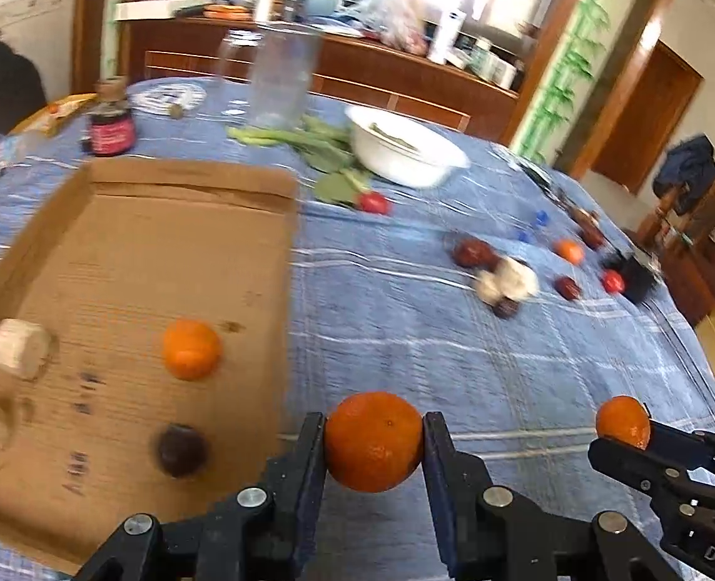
> Given the point at x=655, y=281 and the cardboard tray near x=139, y=252, return the one closer to the camera.
The cardboard tray near x=139, y=252.
> So is the dark red fruit near x=181, y=450 further from the camera than 3.9 in, would you say? Answer yes or no.
Yes.
> Between the tangerine near x=373, y=450 and the point at x=184, y=271, which is nearer the lens?
The tangerine near x=373, y=450.
